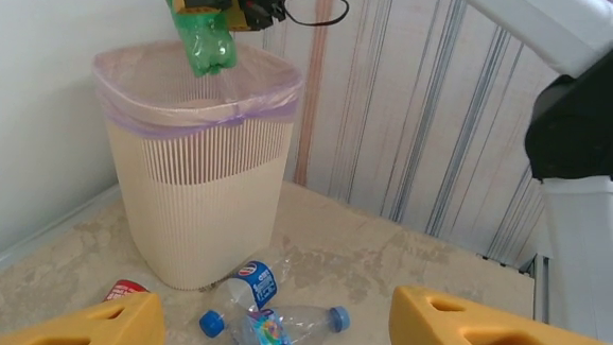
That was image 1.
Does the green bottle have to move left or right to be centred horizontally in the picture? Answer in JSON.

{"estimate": "right"}

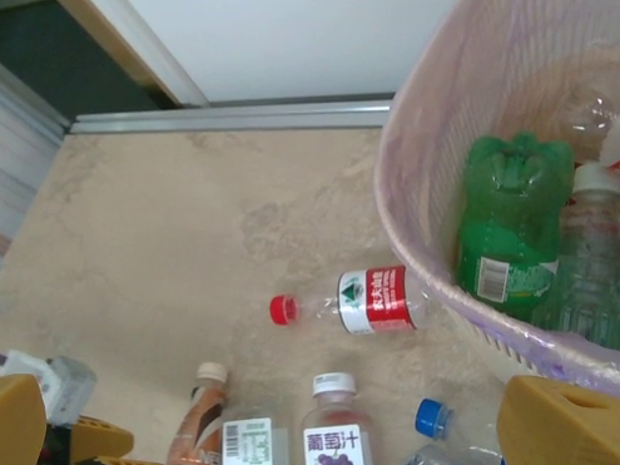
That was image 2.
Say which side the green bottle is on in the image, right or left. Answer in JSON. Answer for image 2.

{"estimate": "right"}

